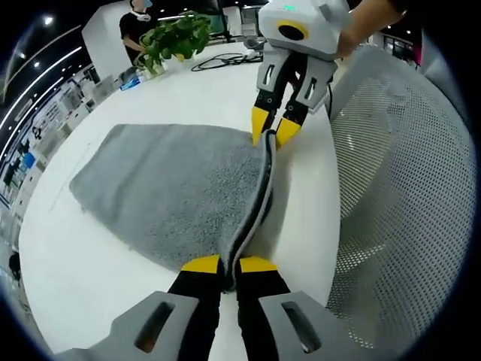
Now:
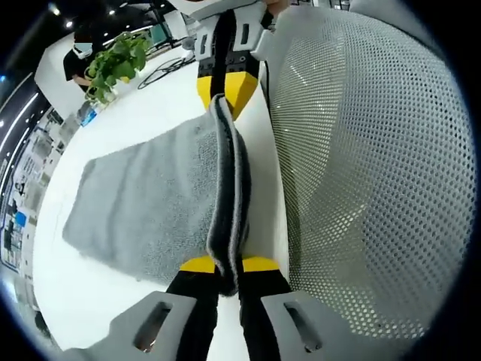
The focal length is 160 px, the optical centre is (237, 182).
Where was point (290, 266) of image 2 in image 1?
[336, 284]
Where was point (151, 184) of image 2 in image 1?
[211, 169]
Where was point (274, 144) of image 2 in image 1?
[339, 168]
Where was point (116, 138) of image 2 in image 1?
[162, 110]
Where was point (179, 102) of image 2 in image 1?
[241, 96]
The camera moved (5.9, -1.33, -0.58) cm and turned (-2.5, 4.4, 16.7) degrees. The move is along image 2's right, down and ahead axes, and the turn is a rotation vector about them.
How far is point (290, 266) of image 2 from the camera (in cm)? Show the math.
Same point in image 1: (336, 284)
Lens distortion: too large to triangulate
Depth by eye ≈ 12.0 cm
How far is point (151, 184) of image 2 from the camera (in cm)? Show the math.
Same point in image 1: (211, 169)
Lens distortion: too large to triangulate
Depth by eye ≈ 17.4 cm
